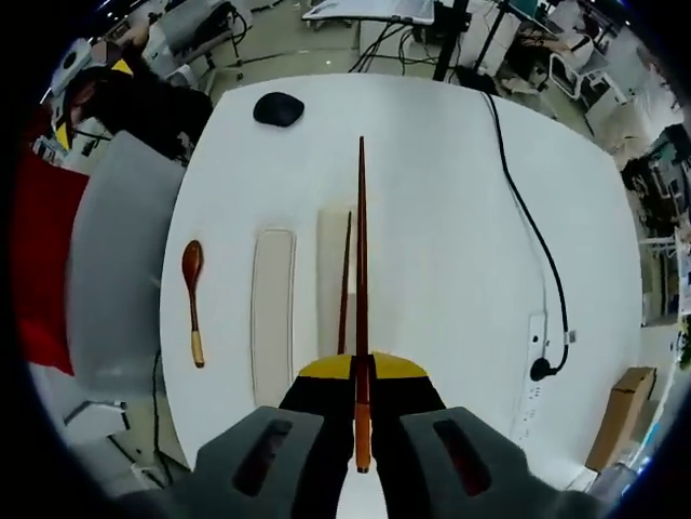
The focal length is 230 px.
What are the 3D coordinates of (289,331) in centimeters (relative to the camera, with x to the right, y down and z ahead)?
(-8.0, 9.4, 25.5)

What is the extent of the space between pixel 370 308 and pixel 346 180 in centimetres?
17.0

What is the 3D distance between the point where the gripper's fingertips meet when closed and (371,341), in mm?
133

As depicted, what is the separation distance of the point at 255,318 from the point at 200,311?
0.09 metres

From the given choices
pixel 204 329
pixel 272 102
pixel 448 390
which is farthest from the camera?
pixel 272 102

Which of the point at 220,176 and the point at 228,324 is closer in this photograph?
the point at 228,324

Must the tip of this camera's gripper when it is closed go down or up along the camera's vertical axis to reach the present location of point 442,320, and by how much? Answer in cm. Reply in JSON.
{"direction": "down", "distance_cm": 2.6}

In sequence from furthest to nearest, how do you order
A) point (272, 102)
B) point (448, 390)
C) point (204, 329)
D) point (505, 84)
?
point (505, 84), point (272, 102), point (204, 329), point (448, 390)

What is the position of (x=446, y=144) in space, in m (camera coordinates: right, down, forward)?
(0.142, -0.171, 0.310)

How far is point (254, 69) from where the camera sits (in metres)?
1.40

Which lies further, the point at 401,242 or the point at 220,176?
the point at 220,176

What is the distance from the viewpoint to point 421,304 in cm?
26.1

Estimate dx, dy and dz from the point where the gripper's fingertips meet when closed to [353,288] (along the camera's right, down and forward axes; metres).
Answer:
(-0.014, -0.015, 0.133)

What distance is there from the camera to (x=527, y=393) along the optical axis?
0.22 meters

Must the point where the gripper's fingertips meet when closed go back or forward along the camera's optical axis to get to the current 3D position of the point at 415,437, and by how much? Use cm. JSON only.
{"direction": "back", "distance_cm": 7.9}

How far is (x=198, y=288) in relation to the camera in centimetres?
26.7

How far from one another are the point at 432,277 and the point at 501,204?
0.533 feet

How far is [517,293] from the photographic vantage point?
0.850 ft

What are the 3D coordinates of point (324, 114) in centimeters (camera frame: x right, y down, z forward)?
(-5.3, -23.1, 32.6)

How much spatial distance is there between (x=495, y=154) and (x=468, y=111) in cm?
10.2

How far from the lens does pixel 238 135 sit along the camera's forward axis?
0.32 metres

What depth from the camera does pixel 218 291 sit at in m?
0.27

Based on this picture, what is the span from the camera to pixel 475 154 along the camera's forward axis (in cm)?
30.7

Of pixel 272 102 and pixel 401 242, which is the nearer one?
pixel 401 242

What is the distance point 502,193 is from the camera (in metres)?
0.29

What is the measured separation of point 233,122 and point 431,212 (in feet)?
1.25

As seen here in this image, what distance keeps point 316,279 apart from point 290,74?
188.3 cm
